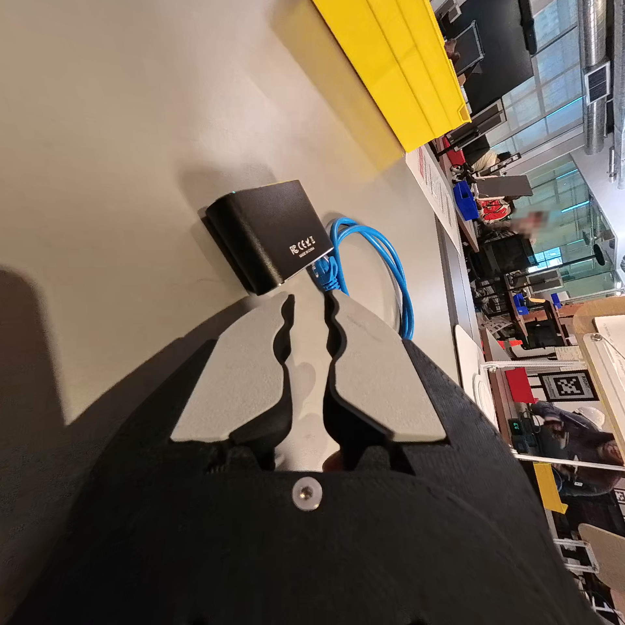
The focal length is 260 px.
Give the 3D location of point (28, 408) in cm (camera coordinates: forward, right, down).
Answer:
(7.8, -8.4, 2.8)

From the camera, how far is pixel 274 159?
194mm

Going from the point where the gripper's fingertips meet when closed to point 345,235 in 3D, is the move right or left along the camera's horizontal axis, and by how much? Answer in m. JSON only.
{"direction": "right", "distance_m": 0.030}

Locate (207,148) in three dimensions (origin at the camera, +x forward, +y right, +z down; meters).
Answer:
(0.152, -0.061, -0.095)

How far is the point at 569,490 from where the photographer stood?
1.508 m

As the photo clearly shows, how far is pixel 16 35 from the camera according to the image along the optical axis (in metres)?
0.098

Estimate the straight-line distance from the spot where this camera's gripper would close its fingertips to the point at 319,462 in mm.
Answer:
96

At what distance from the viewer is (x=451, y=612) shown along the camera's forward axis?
0.122 feet

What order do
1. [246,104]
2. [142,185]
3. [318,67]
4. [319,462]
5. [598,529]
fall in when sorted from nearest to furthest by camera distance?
[142,185] → [319,462] → [246,104] → [318,67] → [598,529]

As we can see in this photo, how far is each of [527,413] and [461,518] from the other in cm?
215.6

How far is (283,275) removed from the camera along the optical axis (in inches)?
5.45

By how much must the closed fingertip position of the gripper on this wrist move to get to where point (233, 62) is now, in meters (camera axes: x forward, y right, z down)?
(0.044, -0.056, -0.171)

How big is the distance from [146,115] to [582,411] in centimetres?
314.1

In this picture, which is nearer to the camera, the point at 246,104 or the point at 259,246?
the point at 259,246

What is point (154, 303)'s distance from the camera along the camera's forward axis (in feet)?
0.361

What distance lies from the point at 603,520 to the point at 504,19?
21.087 ft

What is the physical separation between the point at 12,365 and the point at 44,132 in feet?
0.280

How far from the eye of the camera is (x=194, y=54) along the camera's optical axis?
162 mm

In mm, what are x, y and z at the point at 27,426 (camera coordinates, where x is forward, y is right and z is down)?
(77, -83, 33)

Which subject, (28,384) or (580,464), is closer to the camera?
(28,384)

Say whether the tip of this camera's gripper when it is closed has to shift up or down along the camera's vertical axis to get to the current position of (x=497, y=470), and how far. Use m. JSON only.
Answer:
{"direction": "down", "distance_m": 0.043}

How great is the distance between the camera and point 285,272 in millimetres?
140

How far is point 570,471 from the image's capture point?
1505 millimetres

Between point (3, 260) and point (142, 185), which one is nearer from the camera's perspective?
point (3, 260)

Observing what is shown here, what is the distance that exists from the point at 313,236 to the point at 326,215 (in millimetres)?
71

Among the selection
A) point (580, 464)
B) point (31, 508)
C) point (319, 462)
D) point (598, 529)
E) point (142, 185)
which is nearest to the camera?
point (31, 508)

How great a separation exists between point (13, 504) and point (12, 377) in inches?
1.35
